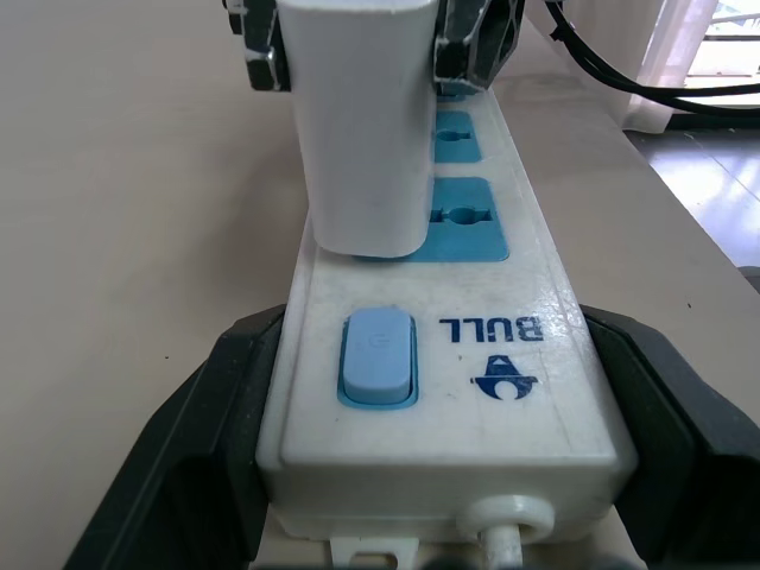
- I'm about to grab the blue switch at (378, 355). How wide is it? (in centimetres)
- 1.2 centimetres
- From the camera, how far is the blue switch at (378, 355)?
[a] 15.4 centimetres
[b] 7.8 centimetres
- [b]
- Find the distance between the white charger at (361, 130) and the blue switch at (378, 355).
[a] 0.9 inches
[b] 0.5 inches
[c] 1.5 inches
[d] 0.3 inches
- [c]
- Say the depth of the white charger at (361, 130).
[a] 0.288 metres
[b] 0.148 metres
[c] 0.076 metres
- [c]
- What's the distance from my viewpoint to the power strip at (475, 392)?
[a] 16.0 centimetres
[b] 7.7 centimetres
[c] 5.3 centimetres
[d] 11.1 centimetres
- [b]
